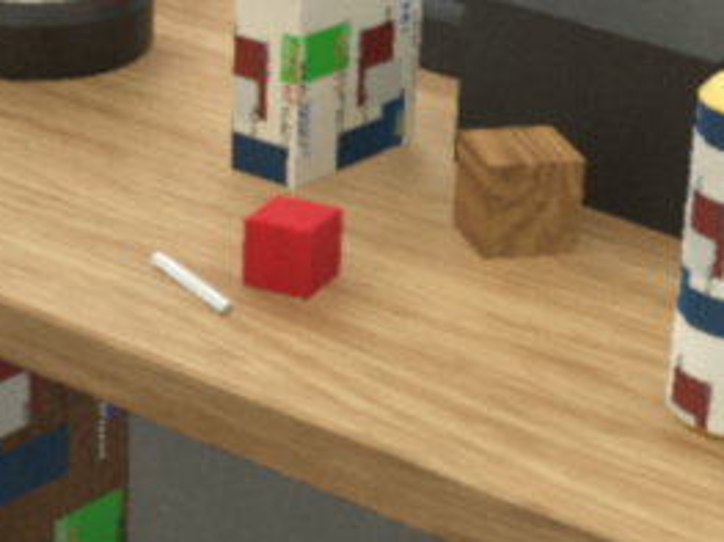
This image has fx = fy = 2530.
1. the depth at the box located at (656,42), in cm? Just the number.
111.7
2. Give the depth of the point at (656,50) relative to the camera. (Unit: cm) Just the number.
111.7
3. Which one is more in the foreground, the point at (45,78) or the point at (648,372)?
point at (648,372)
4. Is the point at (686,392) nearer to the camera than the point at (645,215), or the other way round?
point at (686,392)
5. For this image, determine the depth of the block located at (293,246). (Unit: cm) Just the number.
104.9
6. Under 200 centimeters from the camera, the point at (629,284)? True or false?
true
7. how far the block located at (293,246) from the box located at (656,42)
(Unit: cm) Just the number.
19.5
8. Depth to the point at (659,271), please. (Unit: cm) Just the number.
110.3
